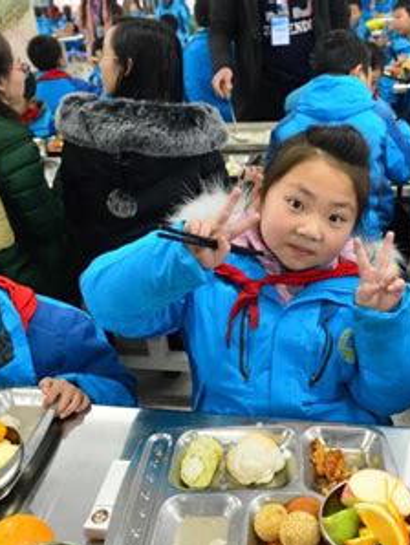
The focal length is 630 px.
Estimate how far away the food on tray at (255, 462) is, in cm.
106.4
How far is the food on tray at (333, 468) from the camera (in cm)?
107.5
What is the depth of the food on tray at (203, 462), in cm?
107.7
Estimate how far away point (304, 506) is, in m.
0.99
